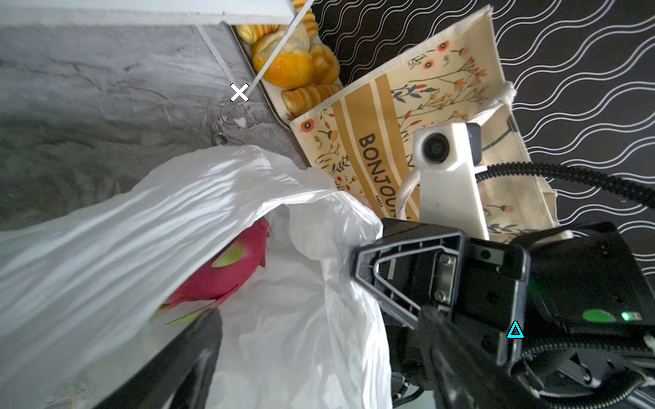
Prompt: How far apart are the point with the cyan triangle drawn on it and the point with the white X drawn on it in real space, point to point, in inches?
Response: Roughly 17 inches.

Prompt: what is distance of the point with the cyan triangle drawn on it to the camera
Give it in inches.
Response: Approximately 5 inches.

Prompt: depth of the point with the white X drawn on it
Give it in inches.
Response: Close to 15 inches.

